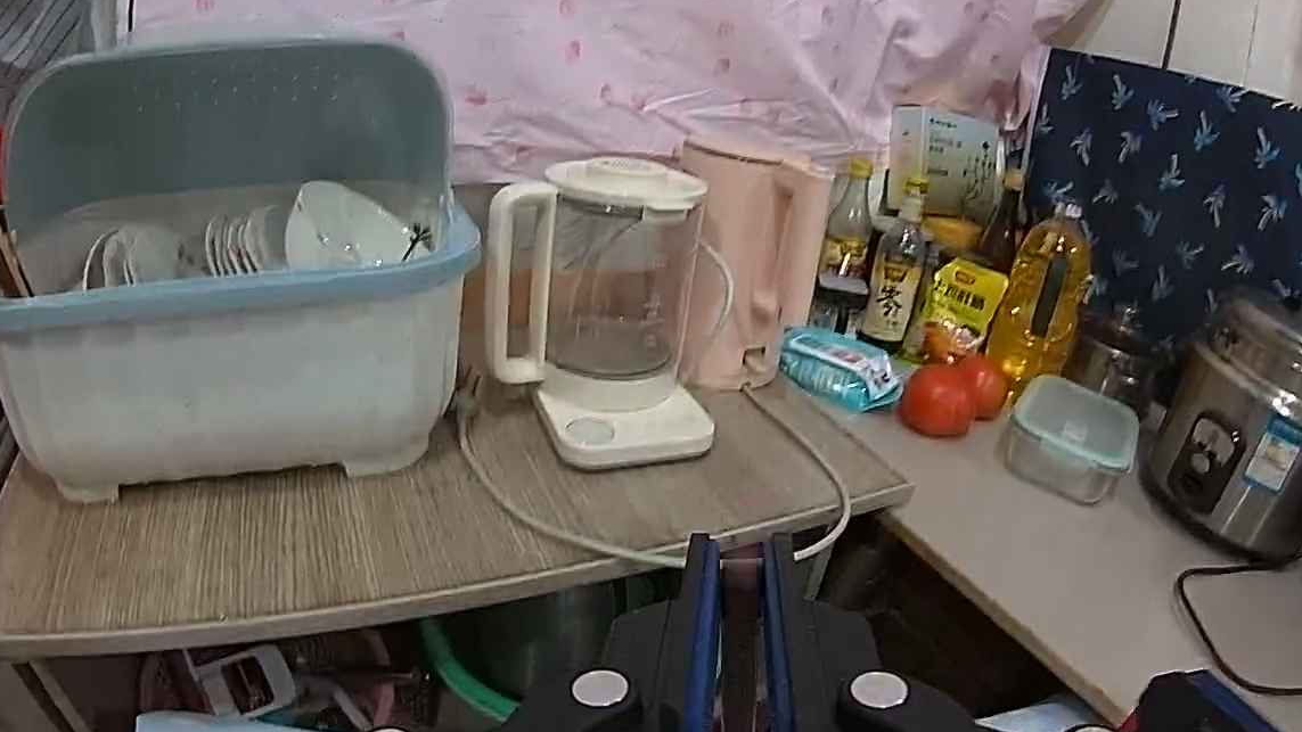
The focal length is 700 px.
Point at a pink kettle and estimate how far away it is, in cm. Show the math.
Position in the image: (751, 258)
Edge pixels: (714, 389), (757, 160)
Size in pixels = sqrt((757 - 714)^2 + (389 - 160)^2) = 233 px
True size: about 23.5 cm
Depth = focal length * true size / size in pixels = 700 * 23.5 / 233 = 70.6 cm
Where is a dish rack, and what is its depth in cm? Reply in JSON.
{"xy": [227, 338], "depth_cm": 35.5}
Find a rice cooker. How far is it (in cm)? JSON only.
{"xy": [1258, 418], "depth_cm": 57.8}
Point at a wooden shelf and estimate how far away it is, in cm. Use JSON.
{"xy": [284, 543], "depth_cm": 39.8}
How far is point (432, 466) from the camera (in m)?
0.515
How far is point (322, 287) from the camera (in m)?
0.374
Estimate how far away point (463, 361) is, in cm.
57.5
